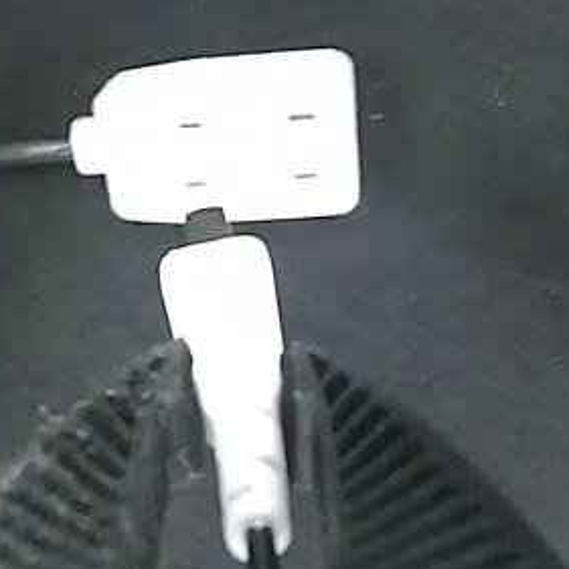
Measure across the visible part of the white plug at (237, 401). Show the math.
Actual size ≈ 4.1 cm
Endpoints: (211, 242), (258, 528)
Size in the image = √((258 - 211)² + (528 - 242)²) = 290 px
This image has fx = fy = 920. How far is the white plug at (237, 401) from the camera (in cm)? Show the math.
Distance = focal length · actual size / size in the image = 920 · 4.1 / 290 = 13.0 cm
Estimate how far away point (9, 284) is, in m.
0.211
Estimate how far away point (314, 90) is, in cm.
17.1
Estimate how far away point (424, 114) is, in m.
0.190
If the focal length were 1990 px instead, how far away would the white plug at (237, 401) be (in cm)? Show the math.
Distance = focal length · actual size / size in the image = 1990 · 4.1 / 290 = 28.1 cm
